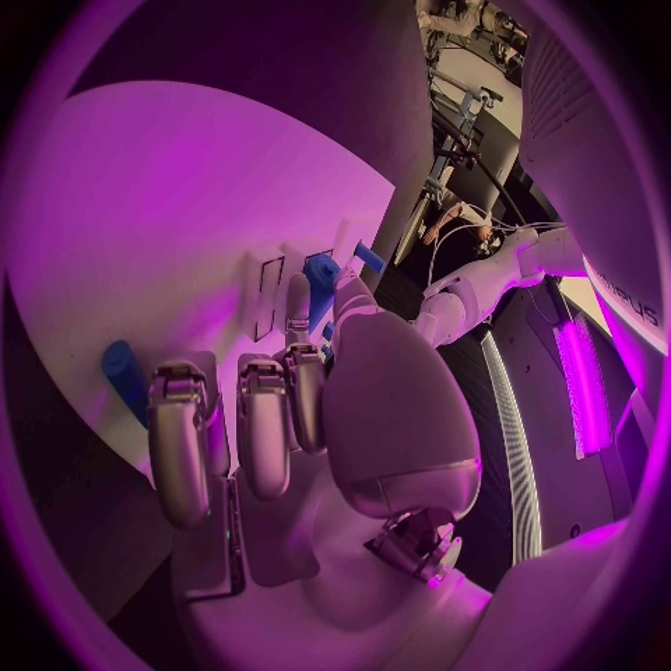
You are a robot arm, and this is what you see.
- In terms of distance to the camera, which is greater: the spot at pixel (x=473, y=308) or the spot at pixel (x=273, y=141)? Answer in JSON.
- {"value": "spot at pixel (x=473, y=308)"}
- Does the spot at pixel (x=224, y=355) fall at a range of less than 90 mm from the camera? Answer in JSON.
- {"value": false}
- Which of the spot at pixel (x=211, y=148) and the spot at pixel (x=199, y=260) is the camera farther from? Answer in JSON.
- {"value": "spot at pixel (x=199, y=260)"}
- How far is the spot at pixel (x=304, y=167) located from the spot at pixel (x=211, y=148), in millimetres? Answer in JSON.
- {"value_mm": 62}
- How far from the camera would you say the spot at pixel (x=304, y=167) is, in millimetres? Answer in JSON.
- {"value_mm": 99}
